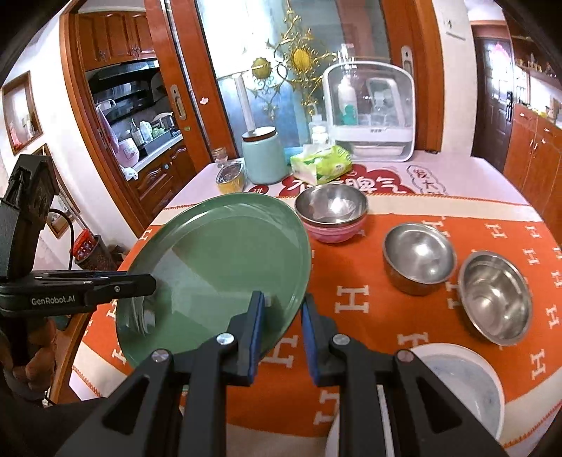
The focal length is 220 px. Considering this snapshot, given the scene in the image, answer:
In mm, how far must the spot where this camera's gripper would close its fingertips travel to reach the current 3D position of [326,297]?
173

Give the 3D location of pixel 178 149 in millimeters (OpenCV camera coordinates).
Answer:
(-881, -796, 1562)

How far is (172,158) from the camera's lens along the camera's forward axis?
1495 millimetres

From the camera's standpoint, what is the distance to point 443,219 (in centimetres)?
34.5

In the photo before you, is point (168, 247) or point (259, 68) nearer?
point (168, 247)

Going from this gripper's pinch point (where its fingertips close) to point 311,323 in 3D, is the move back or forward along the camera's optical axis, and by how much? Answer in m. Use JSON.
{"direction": "back", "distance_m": 0.040}

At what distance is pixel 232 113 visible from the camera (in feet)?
2.17

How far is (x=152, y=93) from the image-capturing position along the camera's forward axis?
61.86 inches

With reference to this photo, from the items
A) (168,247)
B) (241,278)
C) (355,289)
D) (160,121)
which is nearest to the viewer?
(241,278)

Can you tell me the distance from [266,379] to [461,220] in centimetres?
46.0

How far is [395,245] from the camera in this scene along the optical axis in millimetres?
270

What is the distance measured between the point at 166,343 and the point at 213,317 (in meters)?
0.05

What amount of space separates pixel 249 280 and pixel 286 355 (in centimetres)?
14.7

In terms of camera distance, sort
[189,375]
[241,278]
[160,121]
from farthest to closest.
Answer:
[160,121] > [241,278] > [189,375]

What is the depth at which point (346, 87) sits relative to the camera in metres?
0.45

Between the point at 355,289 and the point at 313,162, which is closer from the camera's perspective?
the point at 355,289

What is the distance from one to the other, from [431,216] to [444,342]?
263mm

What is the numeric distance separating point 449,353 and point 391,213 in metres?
0.29

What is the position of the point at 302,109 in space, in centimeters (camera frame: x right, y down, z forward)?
(7.1, -44.8, 62.6)

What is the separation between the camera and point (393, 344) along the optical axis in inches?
8.47

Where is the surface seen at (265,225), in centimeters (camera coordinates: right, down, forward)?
(-1.3, -1.3, 16.8)

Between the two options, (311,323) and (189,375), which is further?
(311,323)

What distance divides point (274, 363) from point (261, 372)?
19mm

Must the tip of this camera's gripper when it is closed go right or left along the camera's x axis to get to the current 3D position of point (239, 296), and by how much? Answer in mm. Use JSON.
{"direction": "left", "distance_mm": 30}

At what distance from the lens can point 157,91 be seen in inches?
62.85

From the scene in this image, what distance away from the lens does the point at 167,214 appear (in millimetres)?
549

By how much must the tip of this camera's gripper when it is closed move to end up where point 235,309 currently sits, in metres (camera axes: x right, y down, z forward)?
(-0.032, 0.008, 0.008)
